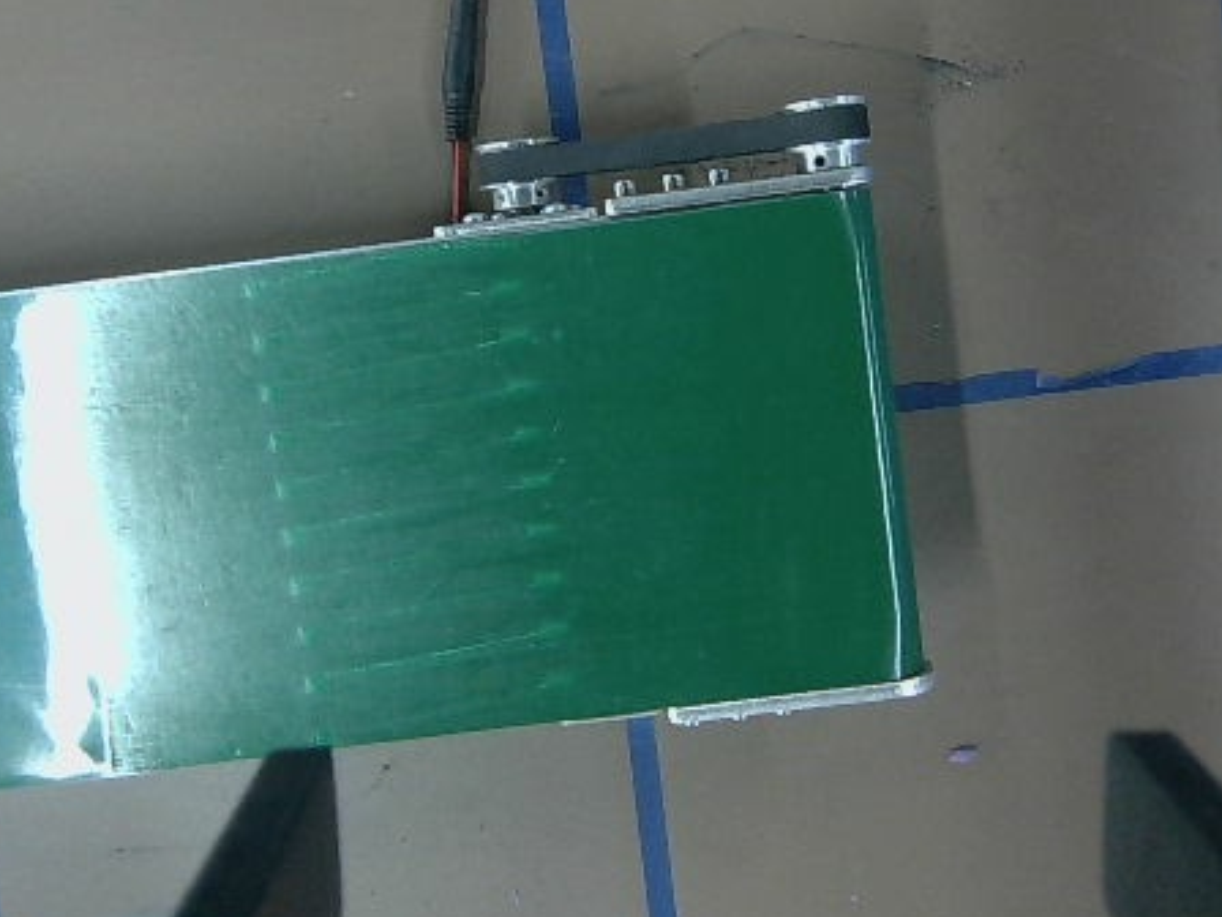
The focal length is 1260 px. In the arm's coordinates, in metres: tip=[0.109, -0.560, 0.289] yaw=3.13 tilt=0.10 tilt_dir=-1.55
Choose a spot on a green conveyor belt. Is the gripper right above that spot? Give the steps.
Green conveyor belt: pixel (497, 478)
Going straight down, the gripper lands at: (662, 494)
Gap right in the image ≈ -0.051 m
Gap up in the image ≈ 0.005 m
Image right, in the arm's axes = (cos(yaw), sin(yaw)) = (cos(3.13), sin(3.13)) = (-1.000, 0.012)
Image up, in the arm's axes = (-sin(yaw), cos(yaw)) = (-0.012, -1.000)
Move = gap right × image right + gap up × image up = -0.051 × (-1.000, 0.012) + 0.005 × (-0.012, -1.000) = (0.051, -0.006) m
Goal = tip + move = (0.109, -0.560) + (0.051, -0.006) = (0.160, -0.566) m
Distance to move = √(0.051² + (-0.006)²) = 0.051 m
Lined up (within 0.02 m)? 0.051 ≥ 0.02, so no
